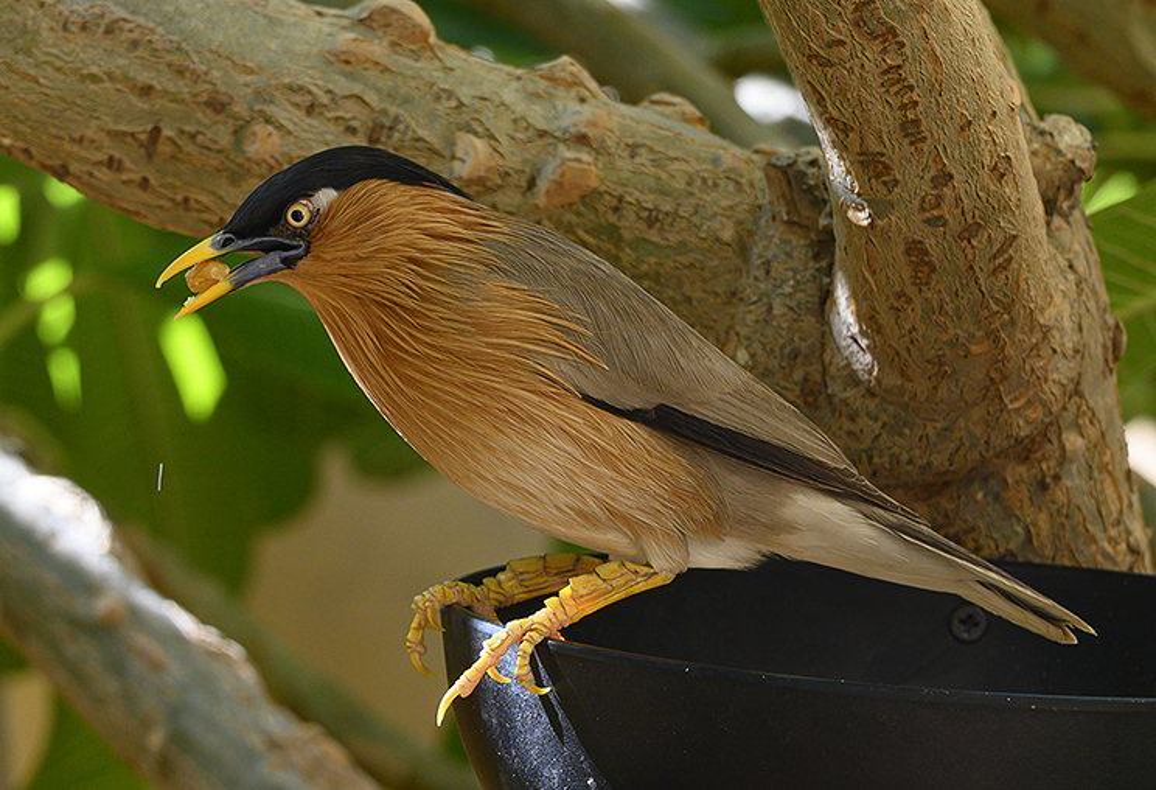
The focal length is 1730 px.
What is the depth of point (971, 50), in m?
0.347
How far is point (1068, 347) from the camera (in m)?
0.419
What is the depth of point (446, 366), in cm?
32.6
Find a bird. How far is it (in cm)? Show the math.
Pixel: (569, 403)
Opposite edges: (235, 216), (1074, 636)
Apparent size = sqrt((1074 - 235)^2 + (636 - 216)^2) = 938 px
Actual size: about 18.1 cm
Distance from the camera = focal length * actual size / apparent size = 1730 * 18.1 / 938 = 33.4 cm
